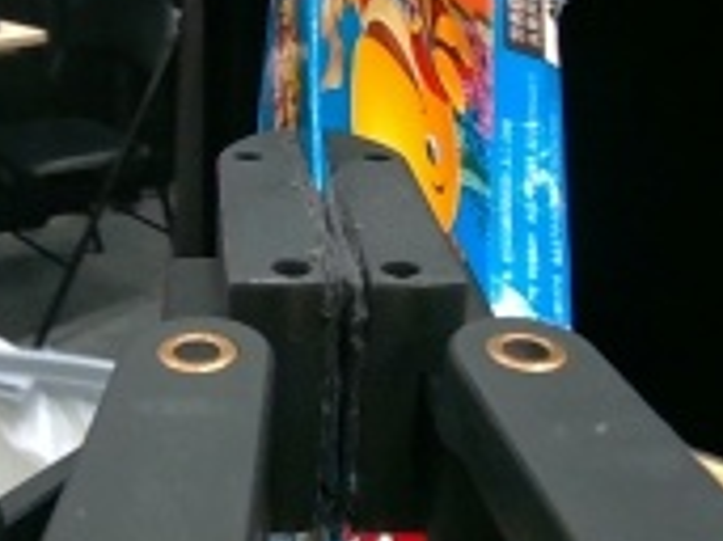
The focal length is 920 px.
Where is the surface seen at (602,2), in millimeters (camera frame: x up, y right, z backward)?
(340, 301, -1196)

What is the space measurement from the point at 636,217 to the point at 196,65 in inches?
32.35

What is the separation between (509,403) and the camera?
73 millimetres

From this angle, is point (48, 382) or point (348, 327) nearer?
point (348, 327)

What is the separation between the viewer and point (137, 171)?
2212mm

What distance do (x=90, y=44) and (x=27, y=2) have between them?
0.226 m

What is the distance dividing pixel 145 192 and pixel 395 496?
257.7cm

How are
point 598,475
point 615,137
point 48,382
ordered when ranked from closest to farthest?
point 598,475 → point 48,382 → point 615,137

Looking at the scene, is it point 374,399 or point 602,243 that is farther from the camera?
point 602,243

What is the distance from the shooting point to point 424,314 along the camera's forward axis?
87mm

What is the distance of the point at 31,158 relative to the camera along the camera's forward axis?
2.056m

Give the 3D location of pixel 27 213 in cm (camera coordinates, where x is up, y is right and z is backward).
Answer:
(15.1, -88.9, -235.6)

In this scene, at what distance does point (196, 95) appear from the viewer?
1654 mm

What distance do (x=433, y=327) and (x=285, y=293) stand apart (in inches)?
0.57

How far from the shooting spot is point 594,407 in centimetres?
7.3

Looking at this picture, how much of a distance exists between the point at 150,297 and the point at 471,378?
227.2 cm

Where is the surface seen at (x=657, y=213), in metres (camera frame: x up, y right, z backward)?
(0.073, 0.367, -1.206)

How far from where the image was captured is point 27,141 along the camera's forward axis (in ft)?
7.041

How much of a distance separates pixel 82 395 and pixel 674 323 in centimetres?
104.4

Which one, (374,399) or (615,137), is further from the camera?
(615,137)

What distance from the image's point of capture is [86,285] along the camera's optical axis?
2319mm

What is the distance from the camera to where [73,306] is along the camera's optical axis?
2223mm

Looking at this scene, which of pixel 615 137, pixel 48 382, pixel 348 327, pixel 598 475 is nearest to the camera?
pixel 598 475
